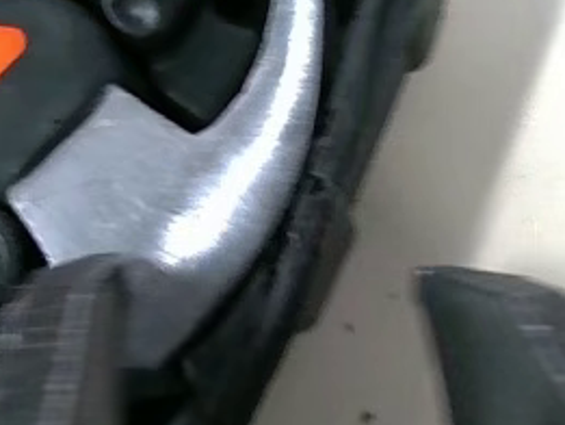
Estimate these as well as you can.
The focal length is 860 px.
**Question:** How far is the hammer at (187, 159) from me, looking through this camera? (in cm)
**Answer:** 11.5 centimetres

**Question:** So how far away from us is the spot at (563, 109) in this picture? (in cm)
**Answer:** 13.5 centimetres

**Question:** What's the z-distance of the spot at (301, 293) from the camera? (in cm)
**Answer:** 10.8 centimetres

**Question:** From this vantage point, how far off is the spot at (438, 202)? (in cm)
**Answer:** 13.3 centimetres

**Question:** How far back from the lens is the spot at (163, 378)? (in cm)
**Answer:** 10.8 centimetres

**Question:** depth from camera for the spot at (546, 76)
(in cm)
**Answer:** 13.7 centimetres

